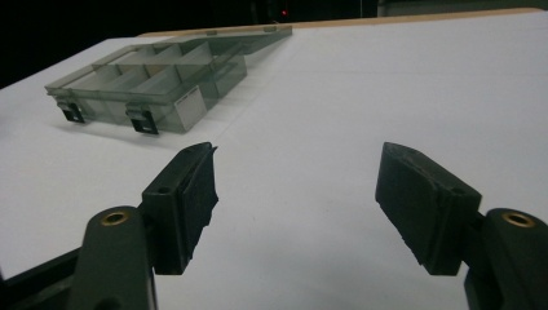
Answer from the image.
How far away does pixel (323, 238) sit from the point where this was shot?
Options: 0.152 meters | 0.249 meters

0.152 meters

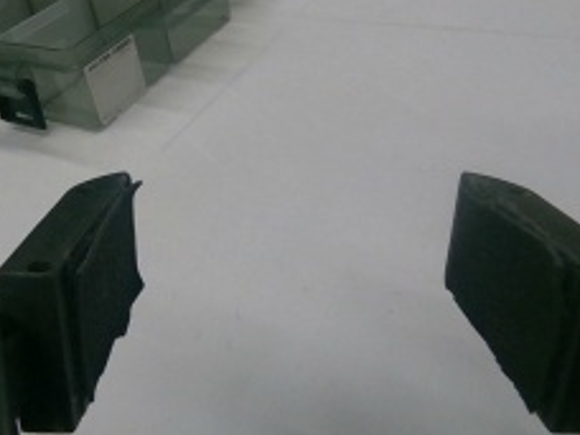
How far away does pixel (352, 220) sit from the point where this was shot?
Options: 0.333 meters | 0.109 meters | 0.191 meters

0.191 meters

